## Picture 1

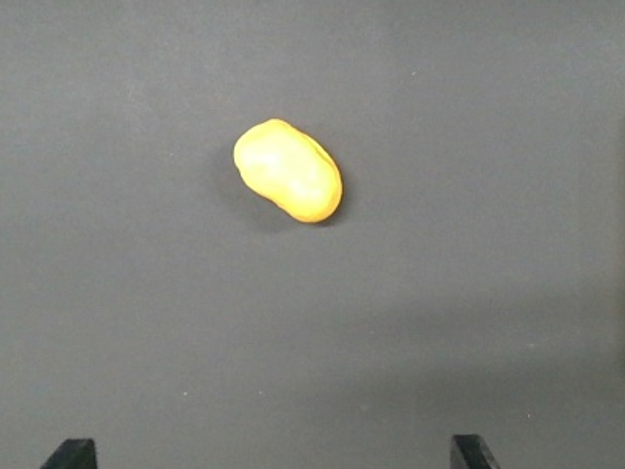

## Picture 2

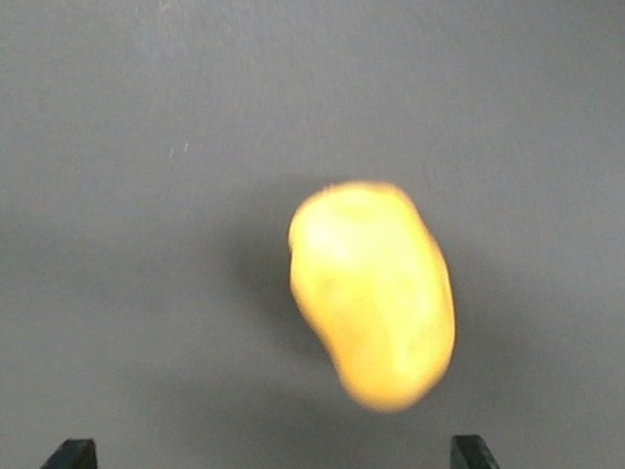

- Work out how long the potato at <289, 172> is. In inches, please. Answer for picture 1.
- Estimated 3.6 inches.
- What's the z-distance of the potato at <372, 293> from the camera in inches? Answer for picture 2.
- The potato at <372, 293> sits about 8.7 inches away.
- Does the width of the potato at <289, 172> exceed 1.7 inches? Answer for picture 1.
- yes
